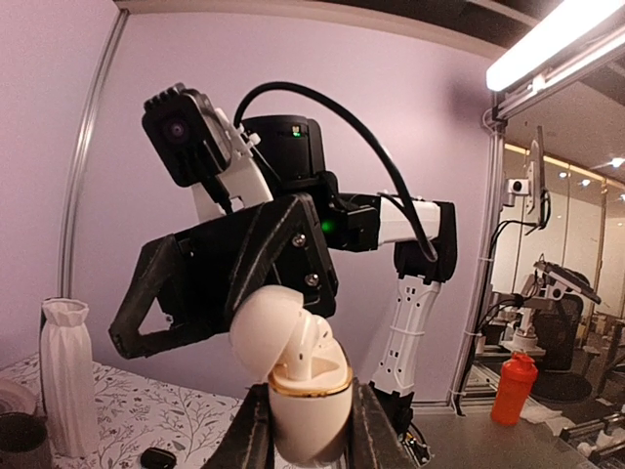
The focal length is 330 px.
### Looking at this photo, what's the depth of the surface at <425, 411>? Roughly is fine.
69 cm.

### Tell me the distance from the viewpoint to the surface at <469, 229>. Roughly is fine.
73 cm.

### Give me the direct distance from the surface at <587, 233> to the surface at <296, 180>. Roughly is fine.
446 cm.

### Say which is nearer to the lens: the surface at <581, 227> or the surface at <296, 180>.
The surface at <296, 180>.

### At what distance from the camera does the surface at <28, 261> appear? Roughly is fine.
57 cm.

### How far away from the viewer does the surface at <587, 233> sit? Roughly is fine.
311 cm.

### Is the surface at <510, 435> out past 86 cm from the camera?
No.

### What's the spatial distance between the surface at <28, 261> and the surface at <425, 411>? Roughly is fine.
99 cm.

